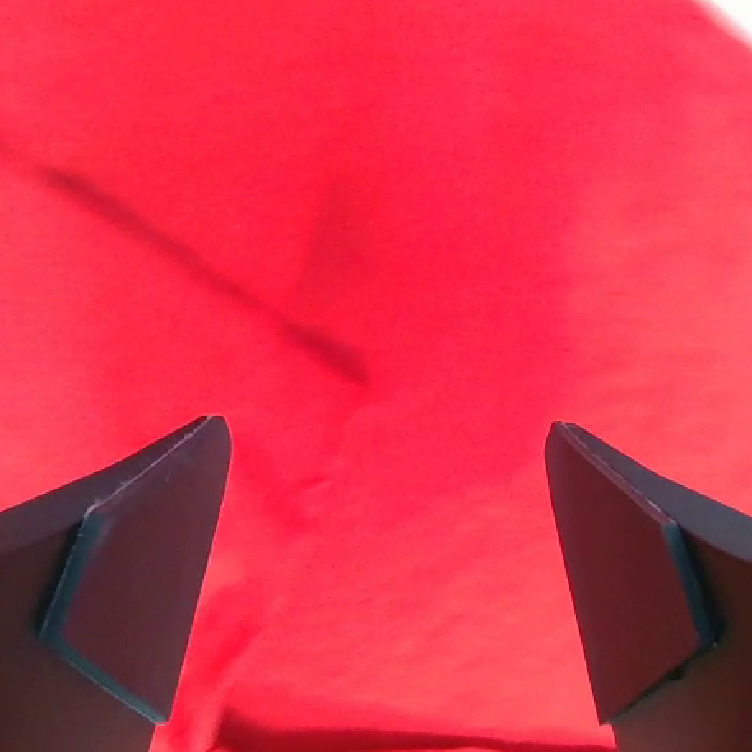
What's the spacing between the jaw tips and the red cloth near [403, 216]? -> 64 millimeters.
